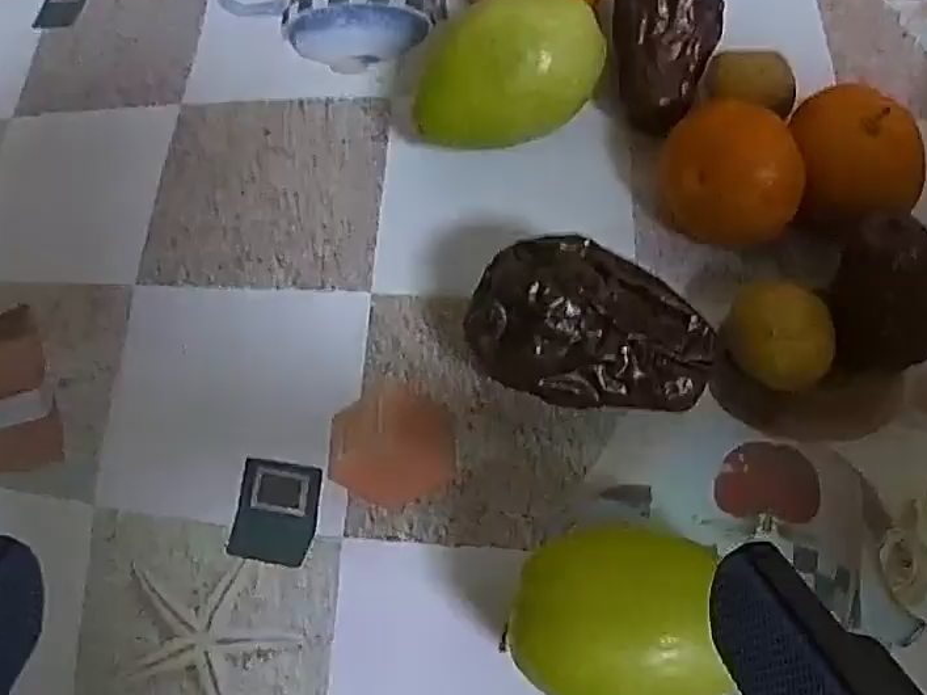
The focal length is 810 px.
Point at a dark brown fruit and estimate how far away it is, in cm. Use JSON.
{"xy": [897, 291], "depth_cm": 14.7}
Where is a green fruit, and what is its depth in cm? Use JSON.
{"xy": [614, 606], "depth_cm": 13.3}
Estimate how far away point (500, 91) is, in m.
0.19
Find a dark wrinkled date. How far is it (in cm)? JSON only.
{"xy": [563, 321], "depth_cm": 16.1}
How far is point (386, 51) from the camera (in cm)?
23.2
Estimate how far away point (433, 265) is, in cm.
20.3
